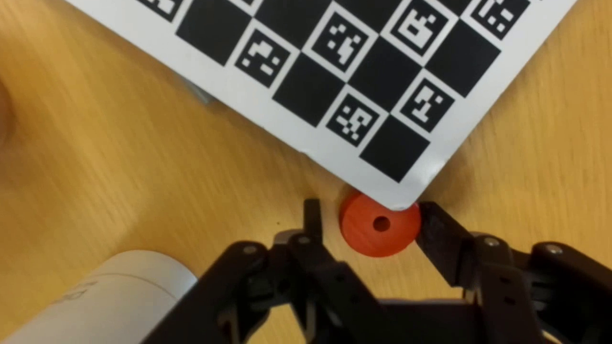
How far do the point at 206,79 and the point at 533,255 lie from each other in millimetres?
128

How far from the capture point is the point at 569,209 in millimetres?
164

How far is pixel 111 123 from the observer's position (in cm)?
15.6

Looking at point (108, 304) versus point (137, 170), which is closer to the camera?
point (108, 304)

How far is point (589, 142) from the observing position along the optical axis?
15.3 centimetres

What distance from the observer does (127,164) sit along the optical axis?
163 millimetres

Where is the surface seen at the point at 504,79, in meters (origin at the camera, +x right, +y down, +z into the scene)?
(0.072, -0.035, 0.129)

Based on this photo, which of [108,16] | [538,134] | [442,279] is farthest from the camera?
[442,279]

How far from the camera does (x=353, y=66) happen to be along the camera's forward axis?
0.418 ft

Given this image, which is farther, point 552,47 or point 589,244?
point 589,244

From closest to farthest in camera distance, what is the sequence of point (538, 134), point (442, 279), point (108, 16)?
point (108, 16)
point (538, 134)
point (442, 279)

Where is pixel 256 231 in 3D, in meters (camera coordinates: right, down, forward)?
(-0.025, 0.028, 0.173)

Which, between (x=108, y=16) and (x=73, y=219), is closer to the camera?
(x=108, y=16)

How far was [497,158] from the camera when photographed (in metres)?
0.16

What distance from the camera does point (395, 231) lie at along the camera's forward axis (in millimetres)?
158

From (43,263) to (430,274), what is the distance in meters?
0.20

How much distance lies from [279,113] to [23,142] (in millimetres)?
123

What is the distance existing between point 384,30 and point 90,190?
0.15 m

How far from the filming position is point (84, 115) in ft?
0.51

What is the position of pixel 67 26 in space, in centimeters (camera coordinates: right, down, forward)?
(-9.8, -6.0, 14.3)

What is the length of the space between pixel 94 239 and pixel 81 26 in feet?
0.33

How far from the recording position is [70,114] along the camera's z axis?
0.15 m

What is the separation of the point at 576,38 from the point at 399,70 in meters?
0.08
